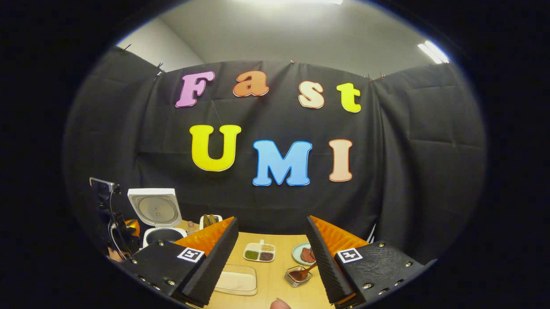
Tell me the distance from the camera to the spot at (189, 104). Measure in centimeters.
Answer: 75 centimeters
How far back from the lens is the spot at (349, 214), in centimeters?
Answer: 84 centimeters
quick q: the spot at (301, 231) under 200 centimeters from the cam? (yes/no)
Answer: Yes
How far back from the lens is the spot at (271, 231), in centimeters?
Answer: 83 centimeters
